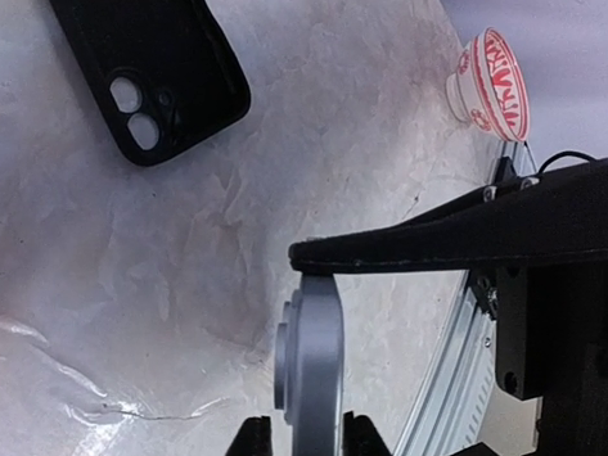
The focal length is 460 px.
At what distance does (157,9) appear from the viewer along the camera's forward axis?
0.185 meters

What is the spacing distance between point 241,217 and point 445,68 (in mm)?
306

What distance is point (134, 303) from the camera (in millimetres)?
174

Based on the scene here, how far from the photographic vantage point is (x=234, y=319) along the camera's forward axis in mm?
209

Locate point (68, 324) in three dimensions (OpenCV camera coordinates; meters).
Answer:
(-0.088, 0.037, 0.153)

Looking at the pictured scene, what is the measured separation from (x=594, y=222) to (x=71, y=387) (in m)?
0.175

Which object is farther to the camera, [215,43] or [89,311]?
[215,43]

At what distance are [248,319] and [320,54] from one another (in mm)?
171

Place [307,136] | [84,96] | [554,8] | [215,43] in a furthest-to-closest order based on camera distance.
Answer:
[554,8], [307,136], [215,43], [84,96]

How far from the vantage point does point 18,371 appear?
0.136 metres

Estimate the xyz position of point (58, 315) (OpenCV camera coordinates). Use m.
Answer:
(-0.091, 0.033, 0.150)

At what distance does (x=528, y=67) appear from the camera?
51.7 cm

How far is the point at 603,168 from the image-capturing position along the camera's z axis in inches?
3.31

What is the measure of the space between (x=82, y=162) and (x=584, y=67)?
57.2 centimetres

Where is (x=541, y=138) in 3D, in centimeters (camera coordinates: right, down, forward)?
(34.0, -12.5, 57.9)

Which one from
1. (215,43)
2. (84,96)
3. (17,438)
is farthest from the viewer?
(215,43)

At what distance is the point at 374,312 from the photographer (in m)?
0.290

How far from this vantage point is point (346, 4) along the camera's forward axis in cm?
30.7

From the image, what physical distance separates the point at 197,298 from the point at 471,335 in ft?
0.953

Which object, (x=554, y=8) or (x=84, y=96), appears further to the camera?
(x=554, y=8)

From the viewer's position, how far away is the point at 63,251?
0.154 metres

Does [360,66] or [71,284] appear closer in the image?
[71,284]

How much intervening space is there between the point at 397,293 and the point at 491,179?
238 millimetres
